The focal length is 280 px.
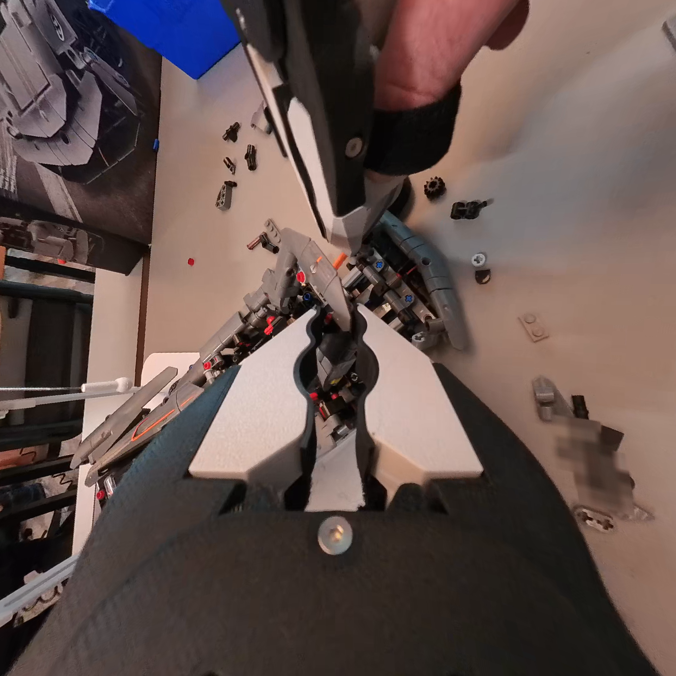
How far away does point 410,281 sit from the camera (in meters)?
0.182

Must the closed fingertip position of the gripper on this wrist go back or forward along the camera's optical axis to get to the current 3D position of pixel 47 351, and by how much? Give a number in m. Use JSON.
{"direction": "forward", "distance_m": 0.790}

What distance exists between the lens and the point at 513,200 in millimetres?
167

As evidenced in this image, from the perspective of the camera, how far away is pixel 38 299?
36.80 inches

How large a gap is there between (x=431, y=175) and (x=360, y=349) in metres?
0.156

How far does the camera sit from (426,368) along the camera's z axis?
3.65 inches

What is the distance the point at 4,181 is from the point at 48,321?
0.948 m

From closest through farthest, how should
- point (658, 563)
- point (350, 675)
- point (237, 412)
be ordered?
point (350, 675) < point (237, 412) < point (658, 563)

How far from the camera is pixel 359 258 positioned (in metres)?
0.187

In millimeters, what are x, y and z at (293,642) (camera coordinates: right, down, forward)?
(-6, 41, 38)

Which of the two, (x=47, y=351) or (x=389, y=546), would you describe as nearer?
(x=389, y=546)

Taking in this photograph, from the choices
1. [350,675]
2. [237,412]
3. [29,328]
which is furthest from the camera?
[29,328]

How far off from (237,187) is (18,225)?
23.2 centimetres

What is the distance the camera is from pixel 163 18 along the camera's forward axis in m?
0.285

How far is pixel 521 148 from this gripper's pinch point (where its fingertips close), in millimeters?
145

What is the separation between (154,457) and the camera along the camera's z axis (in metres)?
0.066

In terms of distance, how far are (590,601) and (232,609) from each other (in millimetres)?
55

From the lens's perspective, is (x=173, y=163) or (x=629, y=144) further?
(x=173, y=163)

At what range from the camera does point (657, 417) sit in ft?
0.426

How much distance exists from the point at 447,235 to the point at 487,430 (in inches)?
5.83

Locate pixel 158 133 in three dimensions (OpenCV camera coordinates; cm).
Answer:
(-25.1, -28.7, 39.8)

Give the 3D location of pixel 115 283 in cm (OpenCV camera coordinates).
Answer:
(-34.0, -8.3, 43.3)

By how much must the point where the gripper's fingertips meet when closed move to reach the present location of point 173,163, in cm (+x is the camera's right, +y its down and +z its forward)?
(-21.5, -21.2, 21.9)

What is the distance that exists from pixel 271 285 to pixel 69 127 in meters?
0.354

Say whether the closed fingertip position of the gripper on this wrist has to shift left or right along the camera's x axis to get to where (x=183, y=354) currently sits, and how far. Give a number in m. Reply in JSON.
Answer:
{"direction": "left", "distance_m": 0.176}

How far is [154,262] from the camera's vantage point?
376mm

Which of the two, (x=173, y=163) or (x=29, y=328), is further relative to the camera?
(x=29, y=328)
